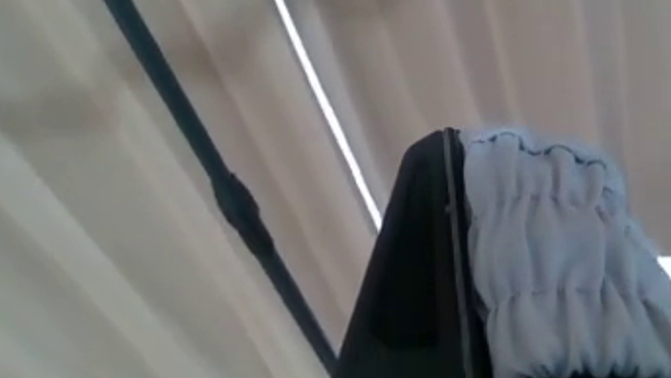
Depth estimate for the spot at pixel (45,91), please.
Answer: 90.2 centimetres
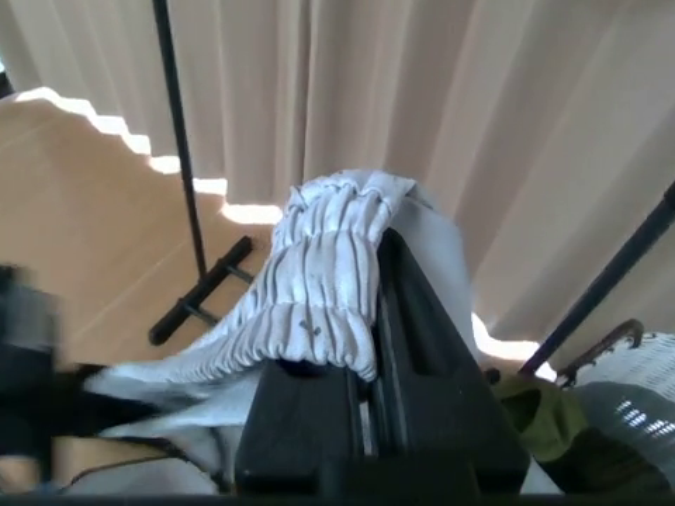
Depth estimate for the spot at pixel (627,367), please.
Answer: 76.4 centimetres
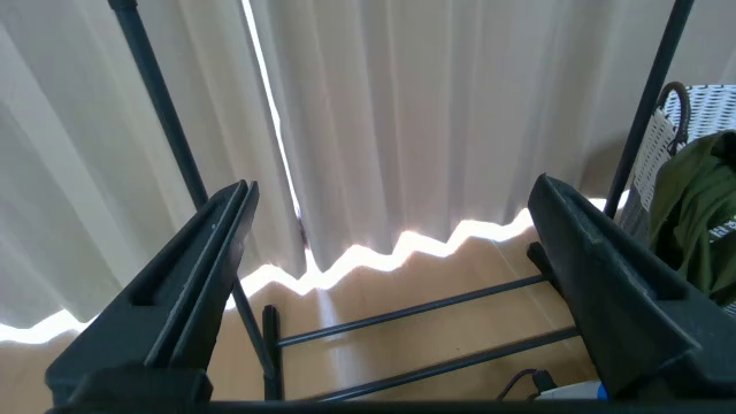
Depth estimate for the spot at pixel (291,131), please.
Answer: 85.9 centimetres
